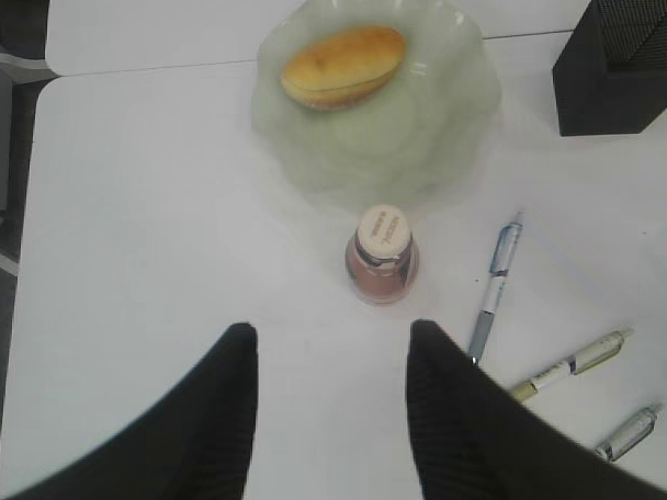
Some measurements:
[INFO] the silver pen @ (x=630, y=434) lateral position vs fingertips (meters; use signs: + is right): 0.233
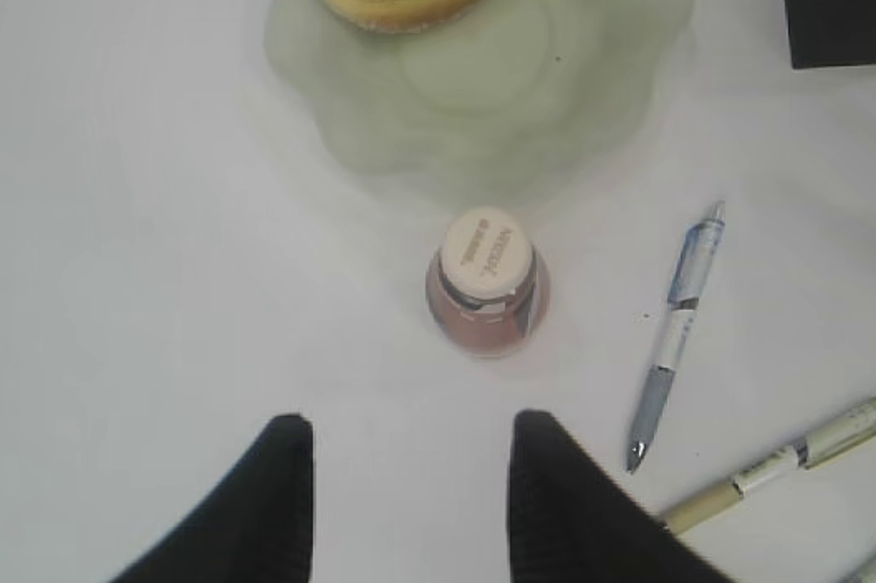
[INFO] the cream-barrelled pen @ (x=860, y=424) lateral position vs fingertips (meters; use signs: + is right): 0.224
